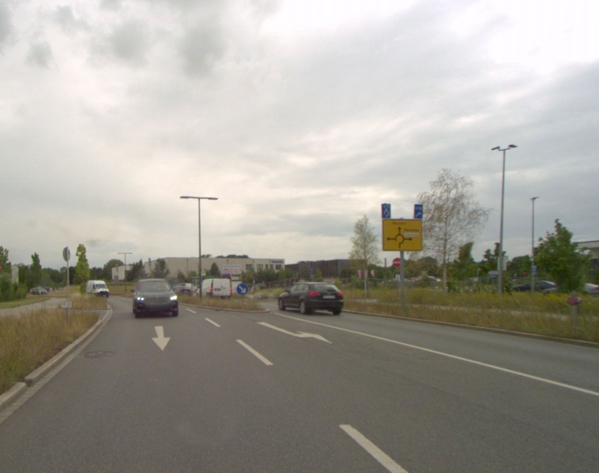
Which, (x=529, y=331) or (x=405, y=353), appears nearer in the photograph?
(x=405, y=353)

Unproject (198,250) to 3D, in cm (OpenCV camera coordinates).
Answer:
(-690, 90, 2611)

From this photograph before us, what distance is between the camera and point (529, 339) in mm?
11683

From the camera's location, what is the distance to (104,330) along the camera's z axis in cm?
1195

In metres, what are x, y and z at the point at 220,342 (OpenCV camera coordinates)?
(-2.08, 2.76, 10.01)

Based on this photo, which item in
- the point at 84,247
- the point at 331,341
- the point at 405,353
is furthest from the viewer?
the point at 84,247

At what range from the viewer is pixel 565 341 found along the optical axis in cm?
1088

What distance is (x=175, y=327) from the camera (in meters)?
13.1

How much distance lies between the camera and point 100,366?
266 inches

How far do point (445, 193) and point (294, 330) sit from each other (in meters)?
18.0

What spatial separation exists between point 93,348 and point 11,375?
4.66 metres

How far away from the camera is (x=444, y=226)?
2909 centimetres

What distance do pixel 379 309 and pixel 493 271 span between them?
26419mm

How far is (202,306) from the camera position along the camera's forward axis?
21.1 metres

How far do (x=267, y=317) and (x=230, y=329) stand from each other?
4.16 metres

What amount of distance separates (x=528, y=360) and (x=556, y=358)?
82 cm

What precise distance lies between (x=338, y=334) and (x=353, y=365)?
411 cm

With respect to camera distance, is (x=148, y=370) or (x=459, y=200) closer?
(x=148, y=370)

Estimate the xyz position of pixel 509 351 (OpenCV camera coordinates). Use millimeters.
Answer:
(4383, 2605, 9985)

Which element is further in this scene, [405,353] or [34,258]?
[34,258]

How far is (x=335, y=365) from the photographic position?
25.0ft

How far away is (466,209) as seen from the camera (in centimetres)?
2661

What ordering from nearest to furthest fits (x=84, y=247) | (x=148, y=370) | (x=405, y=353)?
(x=148, y=370)
(x=405, y=353)
(x=84, y=247)
